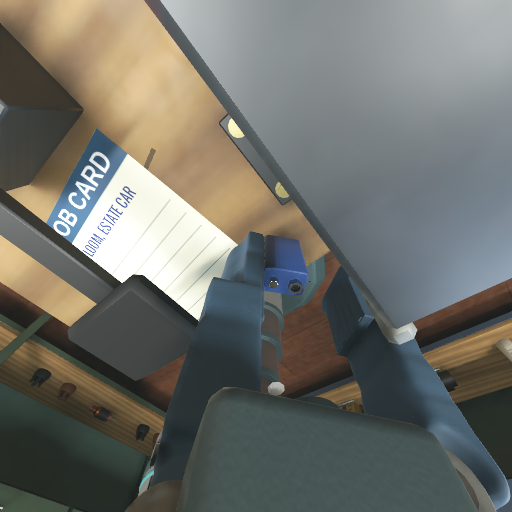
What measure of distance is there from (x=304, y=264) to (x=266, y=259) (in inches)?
0.92

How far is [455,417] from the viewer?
72 millimetres

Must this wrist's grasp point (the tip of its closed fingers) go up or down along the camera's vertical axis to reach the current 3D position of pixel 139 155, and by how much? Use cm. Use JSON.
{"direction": "up", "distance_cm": 6.4}

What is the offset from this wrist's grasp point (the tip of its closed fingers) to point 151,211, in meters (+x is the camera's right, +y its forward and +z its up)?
(-0.075, 0.022, 0.032)

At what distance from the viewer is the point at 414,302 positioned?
2.38 inches

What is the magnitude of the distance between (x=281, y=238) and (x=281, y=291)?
4.4 cm

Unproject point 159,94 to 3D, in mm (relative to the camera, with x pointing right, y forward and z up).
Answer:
(-54, 139, 91)

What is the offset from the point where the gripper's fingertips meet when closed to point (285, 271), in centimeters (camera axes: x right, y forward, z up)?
(1.5, -1.0, -0.8)

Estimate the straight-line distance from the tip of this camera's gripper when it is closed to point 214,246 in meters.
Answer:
0.048

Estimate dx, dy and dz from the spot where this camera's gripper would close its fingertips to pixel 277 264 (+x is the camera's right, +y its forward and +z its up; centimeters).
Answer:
(1.1, -0.7, -0.4)

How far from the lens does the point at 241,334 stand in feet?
0.239

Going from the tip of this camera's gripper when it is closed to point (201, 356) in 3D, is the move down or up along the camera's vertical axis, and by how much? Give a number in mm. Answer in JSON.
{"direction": "down", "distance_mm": 24}

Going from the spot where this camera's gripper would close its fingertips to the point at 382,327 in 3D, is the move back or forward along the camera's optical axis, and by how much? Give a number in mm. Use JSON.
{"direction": "back", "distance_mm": 82}

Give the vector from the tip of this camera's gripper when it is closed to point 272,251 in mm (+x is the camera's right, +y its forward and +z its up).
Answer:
(9, 6, 4)

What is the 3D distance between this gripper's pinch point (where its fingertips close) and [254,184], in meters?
0.049

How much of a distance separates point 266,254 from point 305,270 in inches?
1.03

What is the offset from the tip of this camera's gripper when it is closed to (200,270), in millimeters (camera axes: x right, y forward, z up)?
(-46, 45, -10)

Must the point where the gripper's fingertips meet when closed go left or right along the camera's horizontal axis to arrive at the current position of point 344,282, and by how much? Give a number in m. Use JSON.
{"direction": "right", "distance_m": 0.046}

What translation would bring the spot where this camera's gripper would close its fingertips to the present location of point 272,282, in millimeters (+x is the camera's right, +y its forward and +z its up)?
(8, -10, -14)

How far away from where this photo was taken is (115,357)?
134 mm
